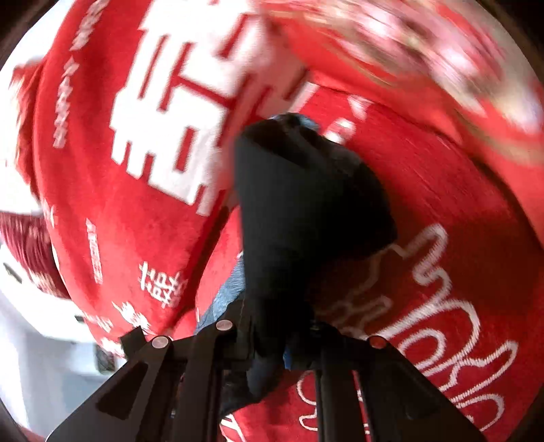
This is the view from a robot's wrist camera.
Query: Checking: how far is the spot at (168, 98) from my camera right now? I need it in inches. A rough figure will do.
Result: 8 inches
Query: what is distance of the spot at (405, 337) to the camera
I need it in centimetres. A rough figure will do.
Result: 10 centimetres
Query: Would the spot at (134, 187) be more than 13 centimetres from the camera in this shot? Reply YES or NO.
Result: YES
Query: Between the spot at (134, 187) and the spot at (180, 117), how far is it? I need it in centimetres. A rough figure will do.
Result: 15 centimetres
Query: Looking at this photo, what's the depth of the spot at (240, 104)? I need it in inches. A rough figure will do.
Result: 9 inches
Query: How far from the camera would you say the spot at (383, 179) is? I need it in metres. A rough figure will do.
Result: 0.13 metres
